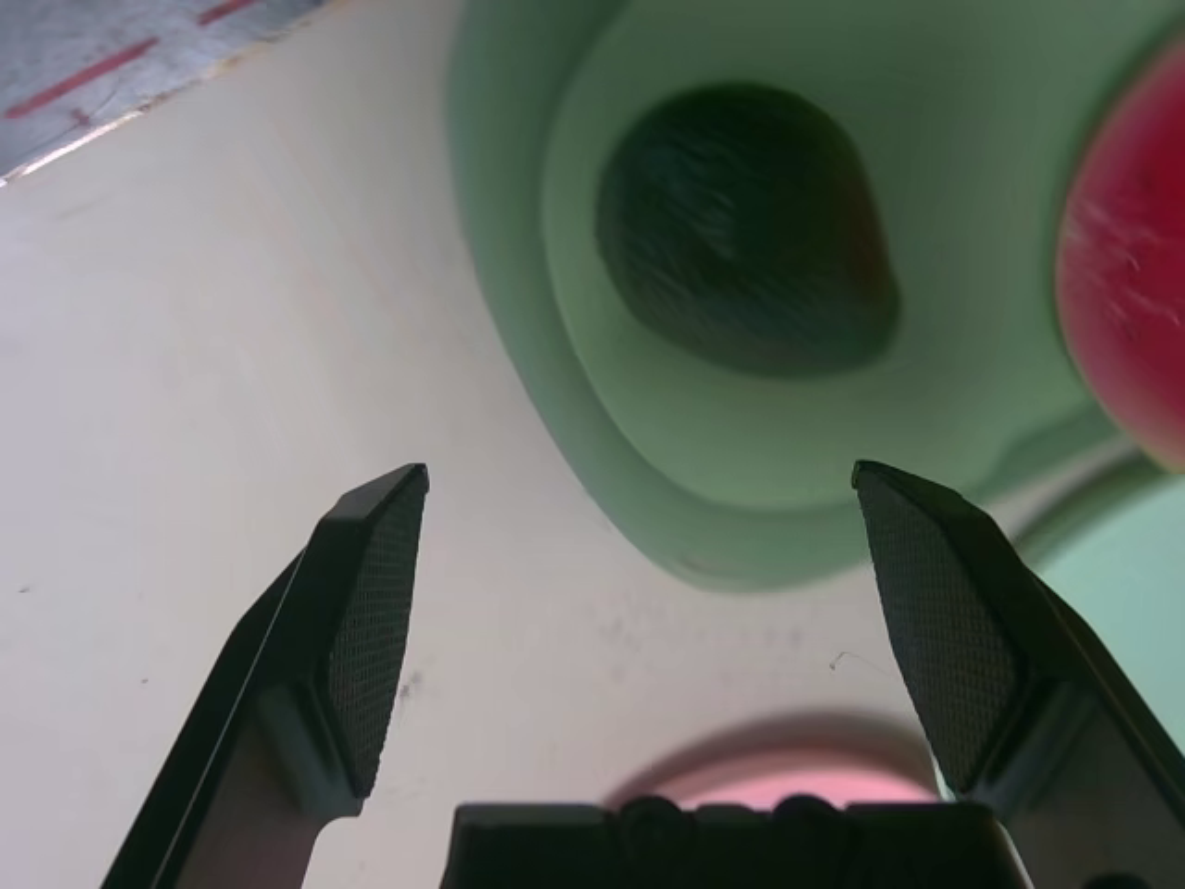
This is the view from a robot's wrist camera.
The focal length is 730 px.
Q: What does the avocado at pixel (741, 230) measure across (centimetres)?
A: approximately 7.5 cm
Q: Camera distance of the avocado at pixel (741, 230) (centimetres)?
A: approximately 19.7 cm
